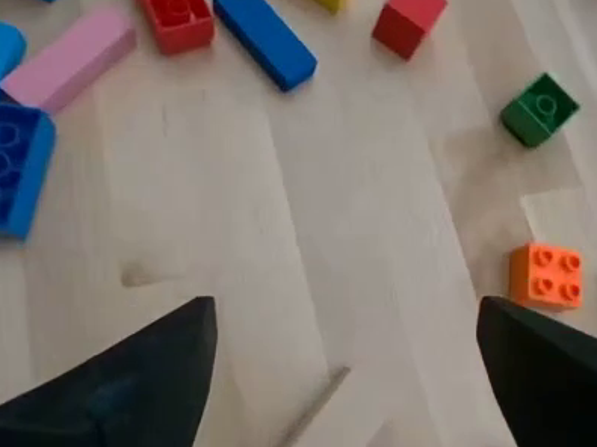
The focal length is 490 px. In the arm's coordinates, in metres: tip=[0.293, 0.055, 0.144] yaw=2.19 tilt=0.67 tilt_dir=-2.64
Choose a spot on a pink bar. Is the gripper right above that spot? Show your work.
Pink bar: at (46, 82)
Where the gripper would land: (297, 362)
Gap right in the image ≈ -0.137 m
Gap up in the image ≈ 0.142 m
Image right, in the arm's axes = (cos(yaw), sin(yaw)) = (cos(2.19), sin(2.19)) = (-0.580, 0.814)
Image up, in the arm's axes = (-sin(yaw), cos(yaw)) = (-0.814, -0.580)
Move = gap right · image right + gap up · image up = -0.137 · (-0.580, 0.814) + 0.142 · (-0.814, -0.580) = (-0.036, -0.194) m
Goal = tip + move = (0.293, 0.055) + (-0.036, -0.194) = (0.257, -0.139) m
Length of the move = √((-0.036)² + (-0.194)²) = 0.197 m
Lined up (within 0.02 m)? 0.197 ≥ 0.02, so no
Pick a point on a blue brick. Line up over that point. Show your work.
Blue brick: at (254, 23)
Where the gripper would land: (297, 362)
Gap right in the image ≈ -0.029 m
Gap up in the image ≈ 0.192 m
Image right, in the arm's axes = (cos(yaw), sin(yaw)) = (cos(2.19), sin(2.19)) = (-0.580, 0.814)
Image up, in the arm's axes = (-sin(yaw), cos(yaw)) = (-0.814, -0.580)
Move = gap right · image right + gap up · image up = -0.029 · (-0.580, 0.814) + 0.192 · (-0.814, -0.580) = (-0.139, -0.135) m
Goal = tip + move = (0.293, 0.055) + (-0.139, -0.135) = (0.154, -0.080) m
Length of the move = √((-0.139)² + (-0.135)²) = 0.194 m
Lined up before the move (within 0.02 m)? 0.194 ≥ 0.02, so no
